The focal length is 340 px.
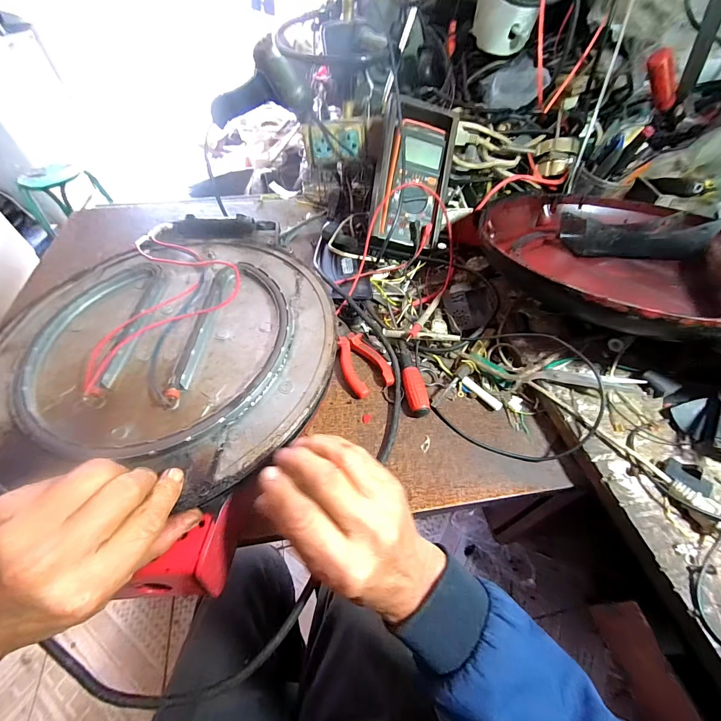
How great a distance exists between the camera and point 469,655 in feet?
0.767

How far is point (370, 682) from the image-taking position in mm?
444

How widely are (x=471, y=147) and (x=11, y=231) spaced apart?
2.013 m

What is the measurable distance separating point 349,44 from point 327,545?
24.69 inches

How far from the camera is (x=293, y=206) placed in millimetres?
658

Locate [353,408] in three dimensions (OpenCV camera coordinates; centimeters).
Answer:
(-0.8, 5.5, 39.2)

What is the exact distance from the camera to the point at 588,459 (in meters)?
0.329

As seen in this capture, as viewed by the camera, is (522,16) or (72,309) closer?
(72,309)

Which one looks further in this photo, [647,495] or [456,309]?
[456,309]

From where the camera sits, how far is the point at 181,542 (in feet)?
0.804

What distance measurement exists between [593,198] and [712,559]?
513 mm

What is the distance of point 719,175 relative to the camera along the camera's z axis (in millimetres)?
534

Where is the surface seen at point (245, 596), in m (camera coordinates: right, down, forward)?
(-0.186, 0.382, 0.553)

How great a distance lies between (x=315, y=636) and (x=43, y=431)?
0.490 m

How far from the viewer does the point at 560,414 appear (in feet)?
1.174

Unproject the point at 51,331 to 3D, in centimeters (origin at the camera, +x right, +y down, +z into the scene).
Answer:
(-30.9, -2.9, 34.2)

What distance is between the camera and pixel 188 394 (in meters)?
0.301

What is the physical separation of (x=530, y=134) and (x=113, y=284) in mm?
720

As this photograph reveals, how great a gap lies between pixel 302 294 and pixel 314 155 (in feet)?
1.063

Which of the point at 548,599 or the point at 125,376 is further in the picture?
the point at 548,599

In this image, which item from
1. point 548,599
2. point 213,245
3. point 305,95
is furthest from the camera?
point 548,599

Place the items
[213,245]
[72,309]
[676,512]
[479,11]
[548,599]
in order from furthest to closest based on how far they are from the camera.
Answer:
[548,599]
[479,11]
[213,245]
[72,309]
[676,512]

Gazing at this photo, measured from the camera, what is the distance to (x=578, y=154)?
21.76 inches
